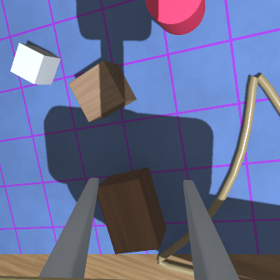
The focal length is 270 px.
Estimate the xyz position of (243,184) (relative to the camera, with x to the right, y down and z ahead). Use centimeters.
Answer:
(7.3, 3.1, 19.3)

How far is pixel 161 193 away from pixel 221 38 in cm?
11.9

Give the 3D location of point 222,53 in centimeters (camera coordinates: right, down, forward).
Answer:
(5.5, -5.8, 18.1)

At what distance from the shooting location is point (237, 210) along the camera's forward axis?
19.8 cm

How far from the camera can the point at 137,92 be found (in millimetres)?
201

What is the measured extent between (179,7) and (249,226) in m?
0.15

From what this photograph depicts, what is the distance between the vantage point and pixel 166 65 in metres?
0.19

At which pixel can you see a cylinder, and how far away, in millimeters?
(176, 7), 151 millimeters

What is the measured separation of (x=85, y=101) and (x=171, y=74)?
0.209 ft

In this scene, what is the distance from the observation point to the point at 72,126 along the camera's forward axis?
220 millimetres

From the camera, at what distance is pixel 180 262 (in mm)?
218

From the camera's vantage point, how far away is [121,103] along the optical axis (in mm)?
176

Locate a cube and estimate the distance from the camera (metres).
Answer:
(35,64), 0.193 metres

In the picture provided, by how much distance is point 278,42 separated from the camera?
171mm

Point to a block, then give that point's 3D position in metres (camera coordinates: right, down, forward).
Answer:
[102, 91], at (-0.025, -0.032, 0.176)

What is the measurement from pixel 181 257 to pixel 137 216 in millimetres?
62

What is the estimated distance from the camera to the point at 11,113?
233 millimetres
